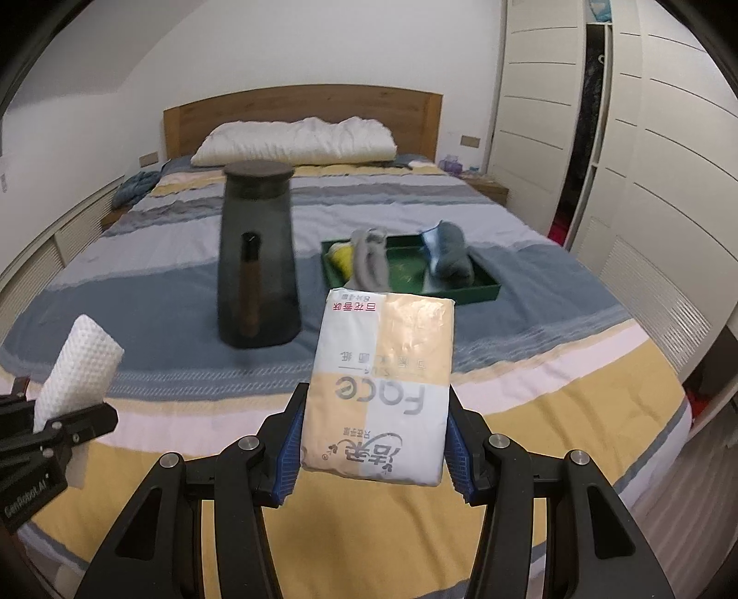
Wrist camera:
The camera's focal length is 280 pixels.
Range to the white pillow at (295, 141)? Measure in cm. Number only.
121.6

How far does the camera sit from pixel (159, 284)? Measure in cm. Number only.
49.1

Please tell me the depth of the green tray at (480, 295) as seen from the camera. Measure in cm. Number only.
49.1

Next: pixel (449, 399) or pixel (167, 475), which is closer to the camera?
pixel (167, 475)

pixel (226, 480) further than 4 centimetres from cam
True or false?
true

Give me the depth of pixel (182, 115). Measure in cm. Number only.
123.6

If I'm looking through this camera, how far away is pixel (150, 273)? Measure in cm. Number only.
51.8

